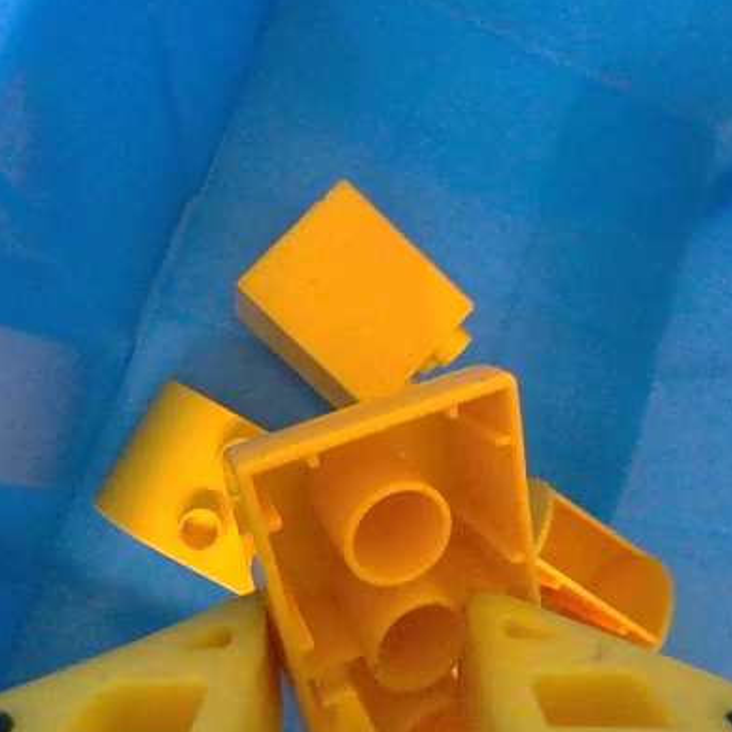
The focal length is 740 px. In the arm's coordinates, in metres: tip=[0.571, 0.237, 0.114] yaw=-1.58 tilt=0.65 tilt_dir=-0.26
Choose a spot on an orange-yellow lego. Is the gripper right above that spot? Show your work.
Orange-yellow lego: at (388, 526)
Spot straight below the gripper: (370, 634)
Offset right in the picture: about 0.000 m
Offset up in the picture: about 0.014 m
Picture right, in the arm's axes = (cos(yaw), sin(yaw)) = (cos(-1.58), sin(-1.58)) = (-0.009, -1.000)
Picture up, in the arm's axes = (-sin(yaw), cos(yaw)) = (1.000, -0.009)
Move = offset right * picture right + offset up * picture up = 0.000 * (-0.009, -1.000) + 0.014 * (1.000, -0.009) = (0.014, 0.000) m
Goal = tip + move = (0.571, 0.237) + (0.014, 0.000) = (0.585, 0.237) m
Length of the move = sqrt(0.014^2 + 0.000^2) = 0.014 m
Lined up (within 0.02 m)? 0.014 < 0.02, so yes
